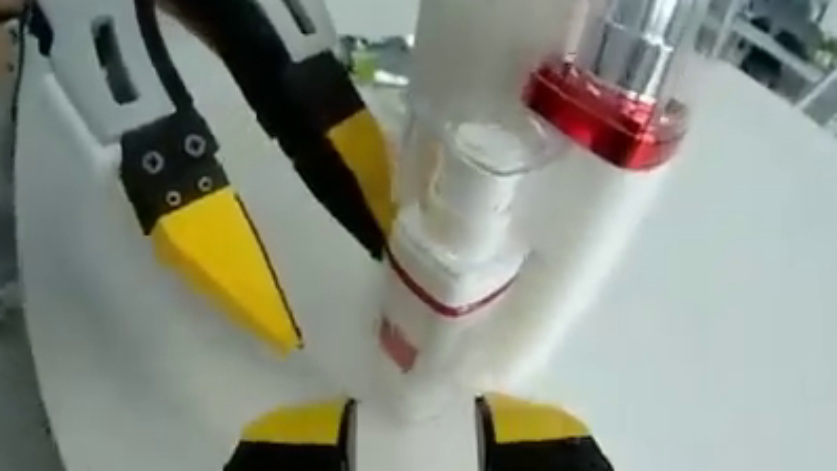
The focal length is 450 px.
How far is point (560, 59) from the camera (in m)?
0.110
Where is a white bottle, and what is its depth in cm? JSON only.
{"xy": [455, 255], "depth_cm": 9.8}
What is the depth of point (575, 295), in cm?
12.2
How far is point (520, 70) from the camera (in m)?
0.121
